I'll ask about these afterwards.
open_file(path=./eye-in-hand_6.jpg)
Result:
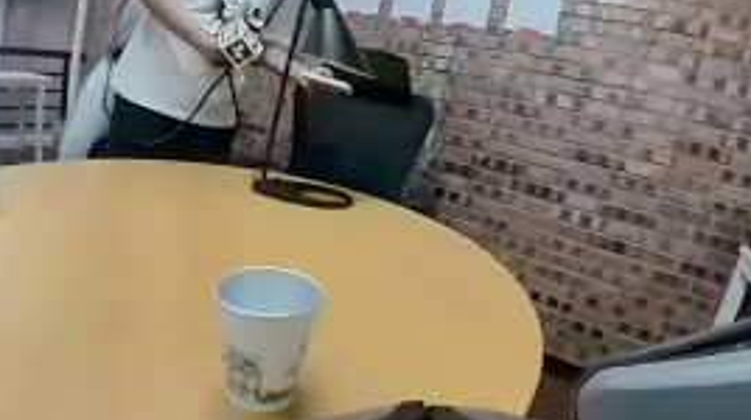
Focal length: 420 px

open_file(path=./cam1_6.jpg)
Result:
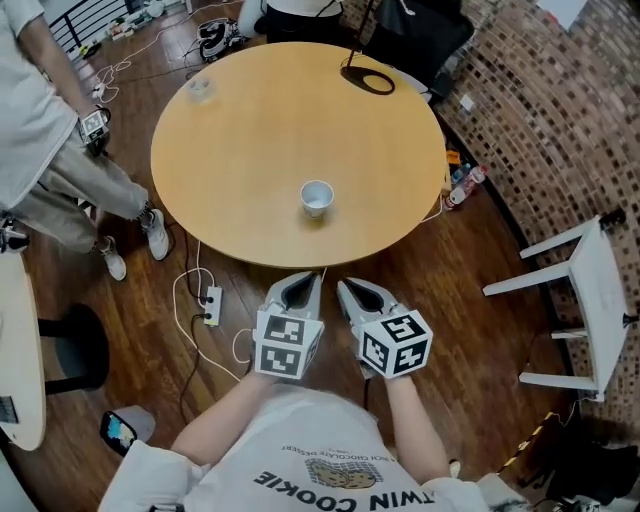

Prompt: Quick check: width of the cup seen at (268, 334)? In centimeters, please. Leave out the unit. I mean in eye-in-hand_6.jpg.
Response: 6.0

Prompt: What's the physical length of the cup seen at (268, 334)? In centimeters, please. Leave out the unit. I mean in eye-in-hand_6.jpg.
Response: 10.6

